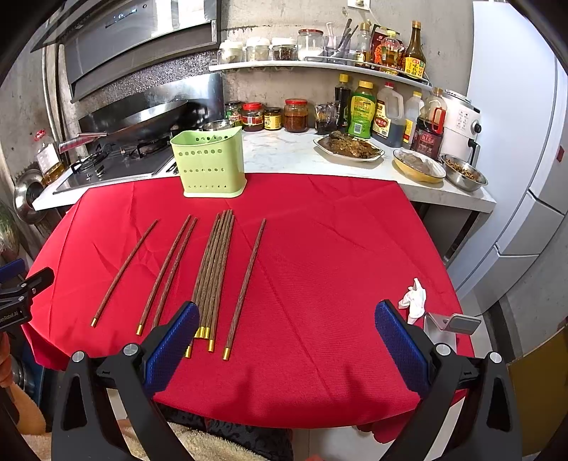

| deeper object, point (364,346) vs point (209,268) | Point (209,268). |
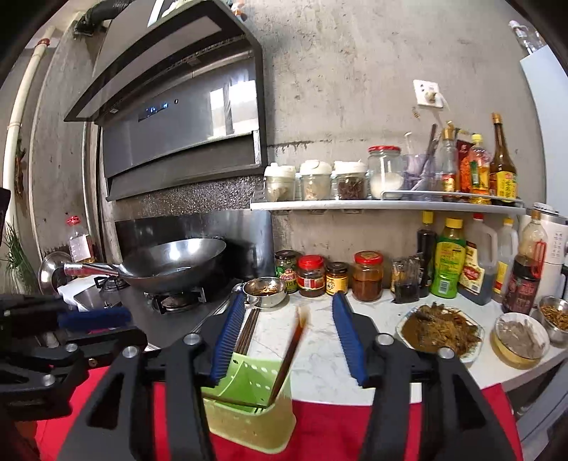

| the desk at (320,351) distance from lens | 417mm. |
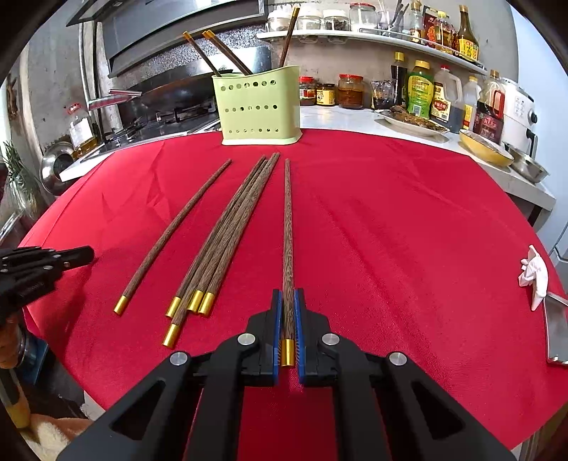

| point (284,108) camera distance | 297mm. |
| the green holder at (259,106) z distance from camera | 300mm. |
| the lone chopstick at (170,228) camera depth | 189mm. |
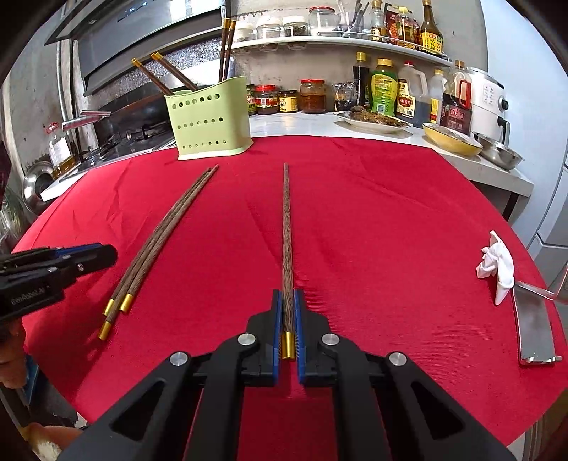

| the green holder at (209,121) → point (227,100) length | 47mm. |
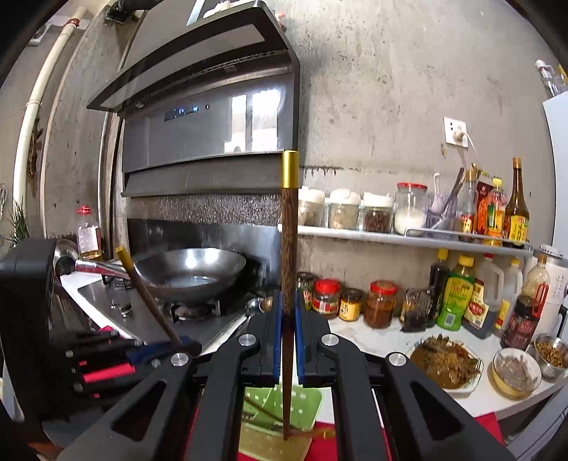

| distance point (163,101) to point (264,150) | 555mm. |
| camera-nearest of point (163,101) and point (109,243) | Point (163,101). |
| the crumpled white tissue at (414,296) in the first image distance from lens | 256mm. |
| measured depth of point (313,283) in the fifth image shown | 662mm. |
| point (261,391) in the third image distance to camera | 94mm. |
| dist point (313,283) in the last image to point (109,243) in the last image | 1259mm. |
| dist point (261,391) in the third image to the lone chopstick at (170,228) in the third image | 164mm. |
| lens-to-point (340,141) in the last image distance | 594mm. |
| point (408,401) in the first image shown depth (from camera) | 182mm. |
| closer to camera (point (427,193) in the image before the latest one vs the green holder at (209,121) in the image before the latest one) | Point (427,193) in the image before the latest one. |
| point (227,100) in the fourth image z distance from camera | 283mm. |
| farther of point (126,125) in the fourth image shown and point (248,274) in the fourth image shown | Point (126,125) in the fourth image shown. |
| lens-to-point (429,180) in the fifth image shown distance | 533mm. |
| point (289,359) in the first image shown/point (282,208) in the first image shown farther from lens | Point (282,208) in the first image shown. |
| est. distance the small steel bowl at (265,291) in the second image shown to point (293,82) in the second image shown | 644mm. |
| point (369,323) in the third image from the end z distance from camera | 119mm. |
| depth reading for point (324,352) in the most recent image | 73mm. |
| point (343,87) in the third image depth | 592mm. |
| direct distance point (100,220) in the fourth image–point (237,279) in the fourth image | 255mm. |
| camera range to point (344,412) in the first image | 183mm. |
